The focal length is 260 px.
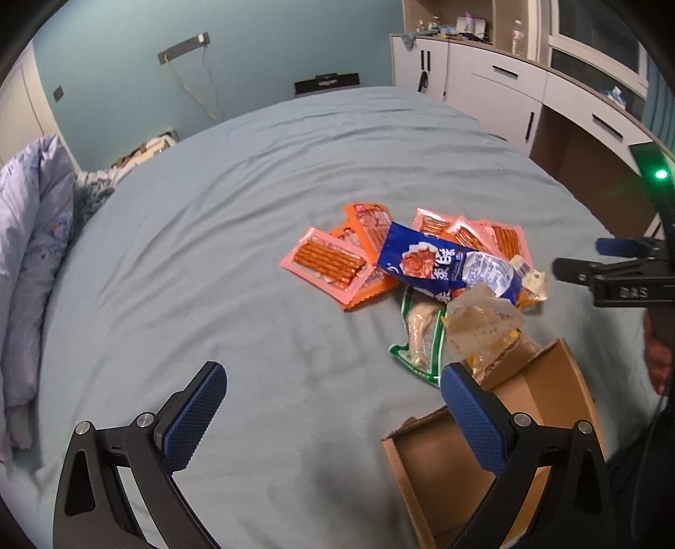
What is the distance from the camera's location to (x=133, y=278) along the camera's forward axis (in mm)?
326

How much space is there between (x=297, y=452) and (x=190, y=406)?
15.7cm

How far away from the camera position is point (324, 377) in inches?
8.97

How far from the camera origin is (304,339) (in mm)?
251

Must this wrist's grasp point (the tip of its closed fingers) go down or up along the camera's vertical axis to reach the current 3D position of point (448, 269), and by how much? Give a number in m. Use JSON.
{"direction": "up", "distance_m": 0.052}

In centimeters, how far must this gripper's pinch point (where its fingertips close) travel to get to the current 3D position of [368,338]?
12.0

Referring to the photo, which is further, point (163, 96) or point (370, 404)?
point (163, 96)

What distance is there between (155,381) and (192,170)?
19.04 inches

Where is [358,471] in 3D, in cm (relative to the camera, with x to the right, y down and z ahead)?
(2.0, 15.3, 17.8)

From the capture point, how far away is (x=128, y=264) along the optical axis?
1.139 ft

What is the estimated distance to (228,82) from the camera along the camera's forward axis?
3.687 ft

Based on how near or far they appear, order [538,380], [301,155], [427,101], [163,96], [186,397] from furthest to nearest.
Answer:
[163,96]
[427,101]
[301,155]
[538,380]
[186,397]

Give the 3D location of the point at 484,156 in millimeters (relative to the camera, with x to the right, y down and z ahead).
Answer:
(297, -258, 406)

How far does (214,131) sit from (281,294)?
70.9 centimetres

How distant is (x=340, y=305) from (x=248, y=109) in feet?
5.39

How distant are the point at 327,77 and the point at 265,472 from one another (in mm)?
1743

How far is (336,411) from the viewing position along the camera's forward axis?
20.9 cm

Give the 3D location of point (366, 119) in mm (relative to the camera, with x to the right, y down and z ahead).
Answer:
(78, -403, 531)

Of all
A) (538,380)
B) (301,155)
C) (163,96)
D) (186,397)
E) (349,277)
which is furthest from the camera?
(163,96)

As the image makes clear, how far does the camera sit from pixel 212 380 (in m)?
0.09

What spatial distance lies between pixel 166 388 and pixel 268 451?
13.5cm

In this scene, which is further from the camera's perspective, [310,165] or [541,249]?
[310,165]

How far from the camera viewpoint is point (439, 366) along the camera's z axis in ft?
0.71

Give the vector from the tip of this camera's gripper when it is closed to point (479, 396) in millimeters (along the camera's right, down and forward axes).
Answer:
(51, 4, -55)

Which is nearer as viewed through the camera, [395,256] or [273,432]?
[273,432]

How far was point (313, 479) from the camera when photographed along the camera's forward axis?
17.6 cm

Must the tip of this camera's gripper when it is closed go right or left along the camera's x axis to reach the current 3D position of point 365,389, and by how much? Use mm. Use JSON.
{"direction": "right", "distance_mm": 28}
